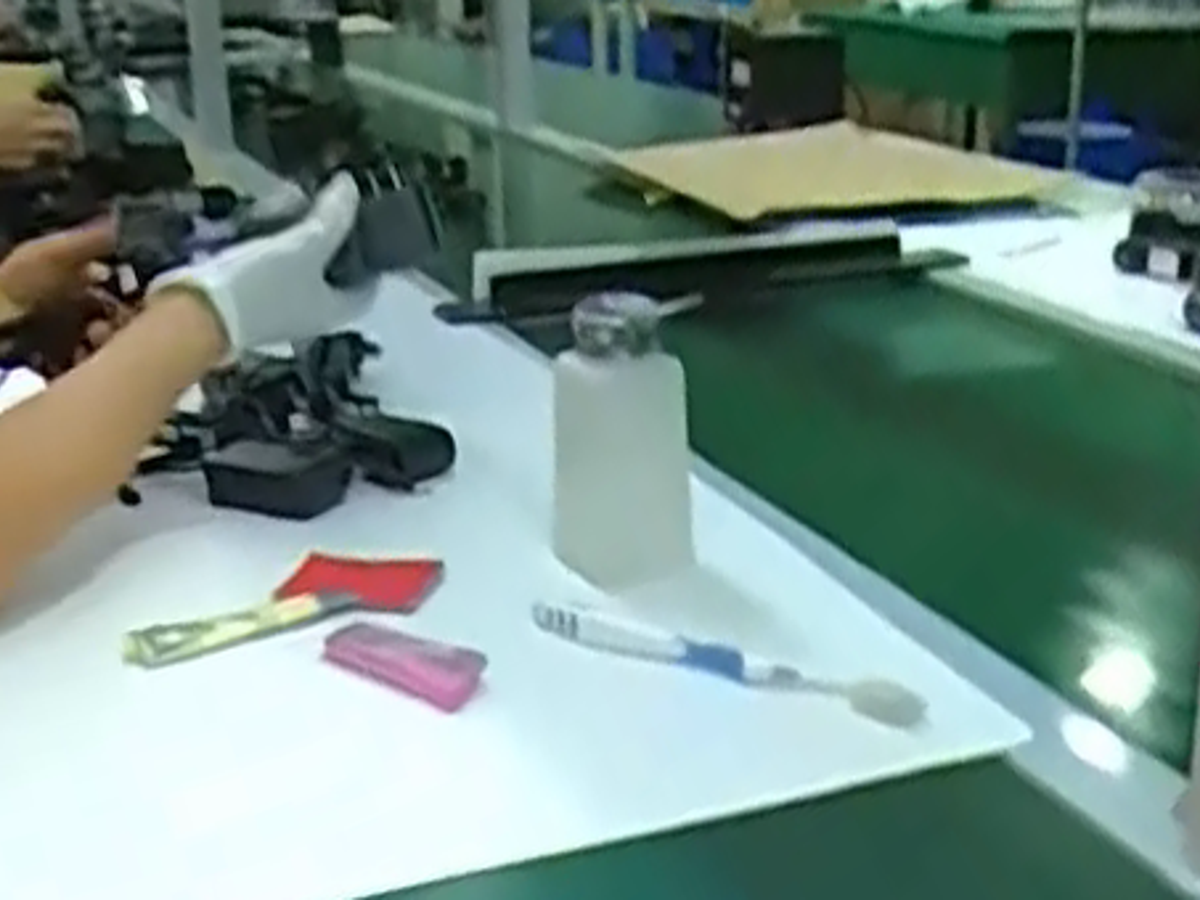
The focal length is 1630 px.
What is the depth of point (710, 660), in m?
0.69
